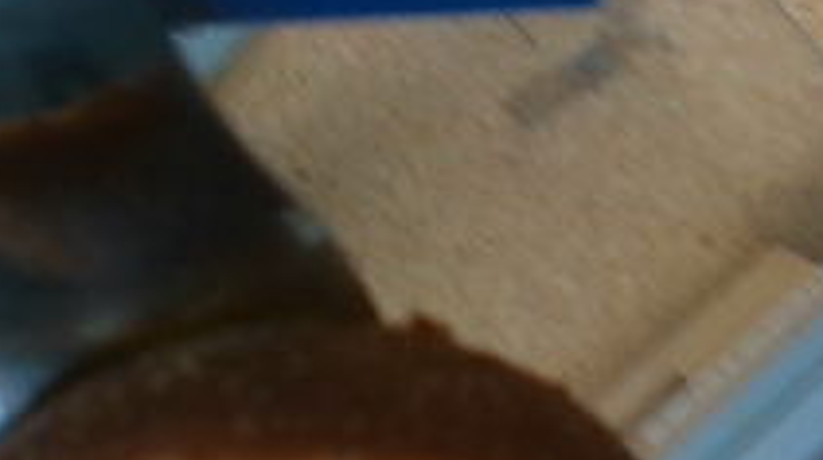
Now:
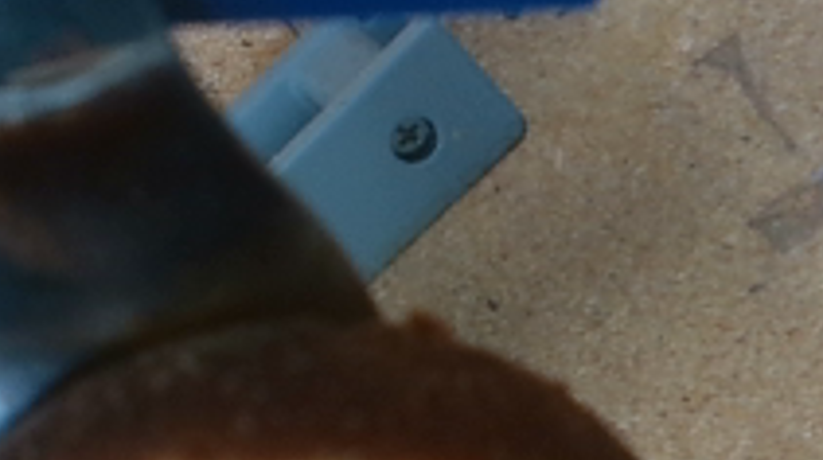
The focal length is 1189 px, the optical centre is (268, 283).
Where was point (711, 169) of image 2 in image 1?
[472, 65]
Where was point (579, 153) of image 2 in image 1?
[366, 53]
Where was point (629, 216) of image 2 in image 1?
[409, 104]
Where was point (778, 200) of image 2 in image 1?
[527, 90]
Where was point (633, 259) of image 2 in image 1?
[414, 139]
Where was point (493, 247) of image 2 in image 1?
[301, 129]
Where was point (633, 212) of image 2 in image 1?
[412, 100]
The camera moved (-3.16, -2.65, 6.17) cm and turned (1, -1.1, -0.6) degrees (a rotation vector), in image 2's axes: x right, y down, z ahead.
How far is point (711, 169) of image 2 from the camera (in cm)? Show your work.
Match in image 1: (472, 65)
Lens distortion: small
With the camera's turn undone = (472, 65) rotated by (-1, 1.1, 0.6) degrees = (497, 88)
Parallax in x = 497 - 711 = -214 px
Pixels from centre = 497 - 268 = 229 px
Depth = (focal length · move right - pixels from centre · move ahead) / parallax = (1189 · (-3.16) - 229 · 6.17) / (-214) = (-3757.24 - 1412.93) / (-214) = -5170.17 / (-214) = 24.2 cm
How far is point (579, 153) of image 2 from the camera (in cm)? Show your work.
Match in image 1: (366, 53)
Lens distortion: small
With the camera's turn undone = (366, 53) rotated by (-1, 1.1, 0.6) degrees = (391, 75)
Parallax in x = 391 - 579 = -188 px
Pixels from centre = 391 - 268 = 123 px
Depth = (focal length · move right - pixels from centre · move ahead) / parallax = (1189 · (-3.16) - 123 · 6.17) / (-188) = (-3757.24 - 758.91) / (-188) = -4516.15 / (-188) = 24.0 cm
